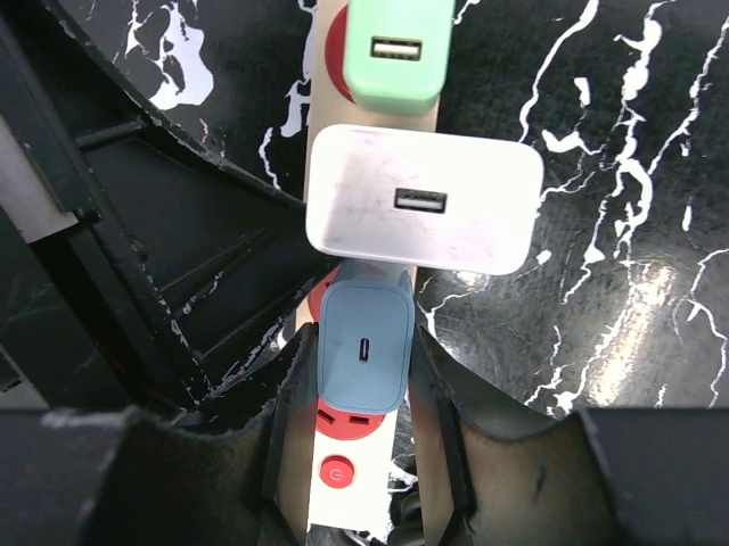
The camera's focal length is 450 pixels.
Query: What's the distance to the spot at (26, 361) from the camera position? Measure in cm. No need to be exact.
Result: 7 cm
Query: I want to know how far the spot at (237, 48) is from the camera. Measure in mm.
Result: 184 mm
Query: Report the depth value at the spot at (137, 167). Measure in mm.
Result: 95 mm
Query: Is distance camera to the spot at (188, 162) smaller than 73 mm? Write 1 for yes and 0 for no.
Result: 0
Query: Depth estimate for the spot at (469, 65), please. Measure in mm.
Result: 178 mm
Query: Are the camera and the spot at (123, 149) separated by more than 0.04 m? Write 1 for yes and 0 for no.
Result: 1
